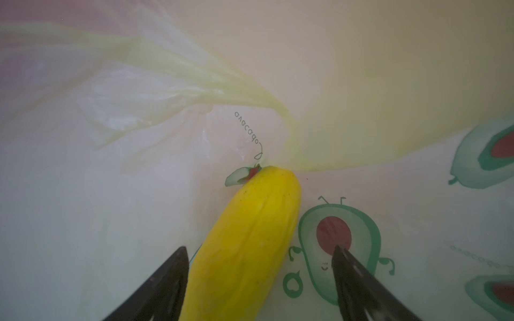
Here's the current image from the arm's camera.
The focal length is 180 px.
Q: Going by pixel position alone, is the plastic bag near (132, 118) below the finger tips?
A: No.
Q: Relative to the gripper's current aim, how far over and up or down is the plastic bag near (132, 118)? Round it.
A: Translate 16 cm left and 2 cm up.
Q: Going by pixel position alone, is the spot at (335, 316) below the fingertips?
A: Yes.
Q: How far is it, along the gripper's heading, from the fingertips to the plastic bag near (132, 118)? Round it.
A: Roughly 16 cm ahead of the tips.
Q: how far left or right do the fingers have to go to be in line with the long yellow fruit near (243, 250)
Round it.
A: About 1 cm left, I think.
